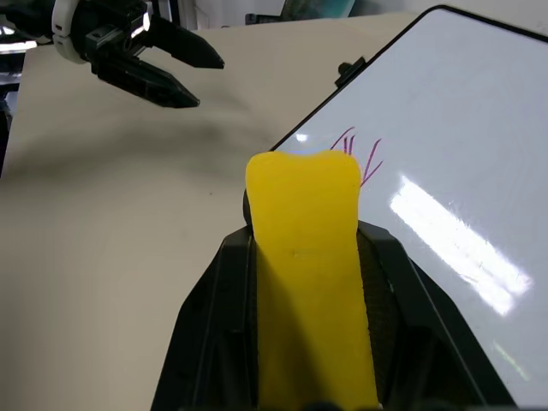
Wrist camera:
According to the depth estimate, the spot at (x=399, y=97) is 25 centimetres from the camera.
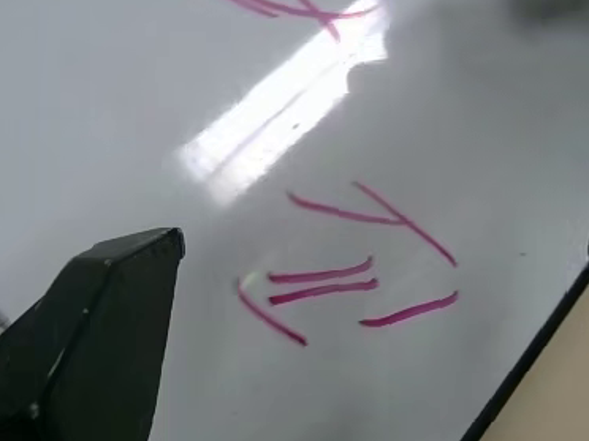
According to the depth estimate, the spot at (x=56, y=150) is 16 centimetres from the camera.
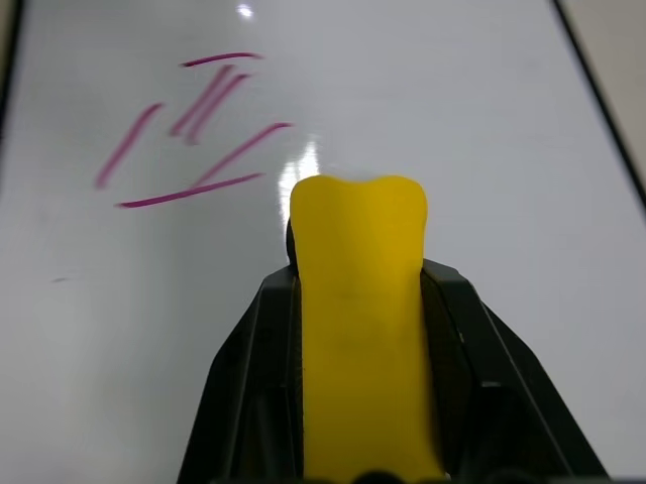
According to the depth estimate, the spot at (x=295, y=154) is 12 centimetres from the camera.
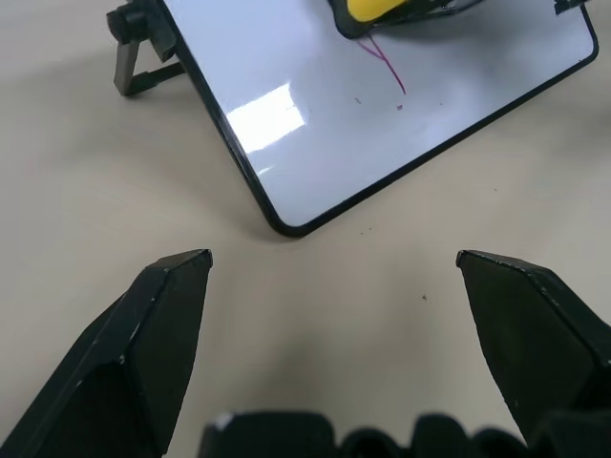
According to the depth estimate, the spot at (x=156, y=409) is 7 centimetres from the camera.
